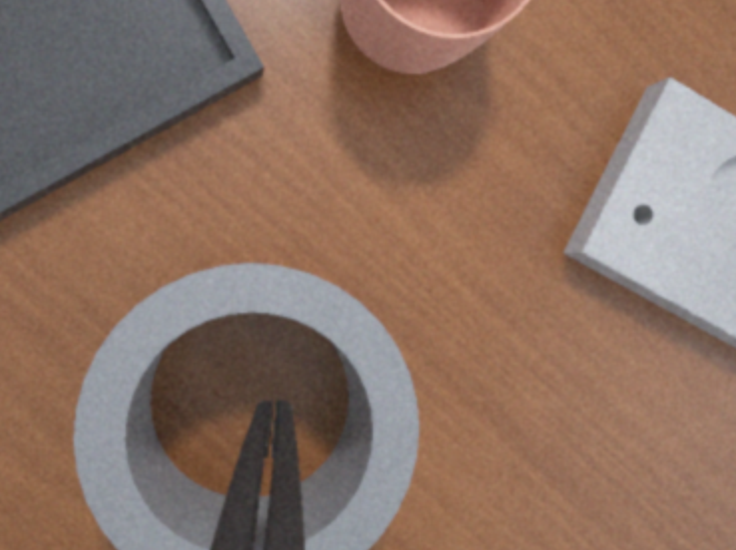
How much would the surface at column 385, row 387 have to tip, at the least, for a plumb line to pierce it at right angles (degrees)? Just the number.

0

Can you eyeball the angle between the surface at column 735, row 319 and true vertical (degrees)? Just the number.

90

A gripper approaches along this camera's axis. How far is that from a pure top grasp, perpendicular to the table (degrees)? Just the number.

11

